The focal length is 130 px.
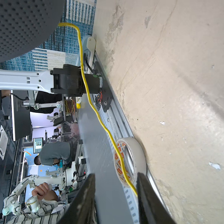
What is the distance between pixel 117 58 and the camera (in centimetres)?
33.1

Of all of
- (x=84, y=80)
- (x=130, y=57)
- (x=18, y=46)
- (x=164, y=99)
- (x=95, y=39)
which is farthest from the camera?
(x=95, y=39)

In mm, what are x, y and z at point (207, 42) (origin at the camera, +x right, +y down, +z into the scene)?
(103, -70, 131)

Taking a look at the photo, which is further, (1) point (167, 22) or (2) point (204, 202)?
(1) point (167, 22)

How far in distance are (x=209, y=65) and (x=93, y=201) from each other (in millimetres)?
162

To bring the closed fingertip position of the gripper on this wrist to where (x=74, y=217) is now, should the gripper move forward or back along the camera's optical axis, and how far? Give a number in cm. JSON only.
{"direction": "back", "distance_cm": 3.5}

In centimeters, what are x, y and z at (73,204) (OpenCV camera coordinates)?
(-2.0, 4.5, 6.7)

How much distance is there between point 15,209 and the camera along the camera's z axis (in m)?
0.722

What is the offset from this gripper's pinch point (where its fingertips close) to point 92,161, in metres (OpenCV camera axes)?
(-0.094, 0.166, 0.503)

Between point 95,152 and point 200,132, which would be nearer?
point 200,132

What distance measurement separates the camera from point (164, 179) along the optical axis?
195 mm

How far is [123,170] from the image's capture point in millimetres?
248

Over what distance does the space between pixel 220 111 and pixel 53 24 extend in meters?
0.176

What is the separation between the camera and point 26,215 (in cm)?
73.6

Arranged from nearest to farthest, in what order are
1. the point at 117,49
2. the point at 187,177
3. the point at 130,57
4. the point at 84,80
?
the point at 187,177 → the point at 130,57 → the point at 117,49 → the point at 84,80

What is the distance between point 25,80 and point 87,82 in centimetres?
16.9

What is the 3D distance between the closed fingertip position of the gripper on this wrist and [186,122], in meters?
0.118

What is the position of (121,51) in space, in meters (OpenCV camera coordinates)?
(0.024, -0.139, 0.308)

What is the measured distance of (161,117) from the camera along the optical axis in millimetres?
197

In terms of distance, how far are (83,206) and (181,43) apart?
0.623 ft

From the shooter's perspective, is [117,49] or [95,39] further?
[95,39]

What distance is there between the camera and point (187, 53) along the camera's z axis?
15.3 cm

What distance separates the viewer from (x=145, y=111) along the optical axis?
23.1 centimetres

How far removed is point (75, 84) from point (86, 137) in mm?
406

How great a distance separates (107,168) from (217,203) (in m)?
0.323

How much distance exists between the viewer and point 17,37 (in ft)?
0.369

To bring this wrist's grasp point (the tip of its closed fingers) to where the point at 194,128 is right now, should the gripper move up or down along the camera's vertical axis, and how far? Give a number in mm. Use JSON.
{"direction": "up", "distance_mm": 30}
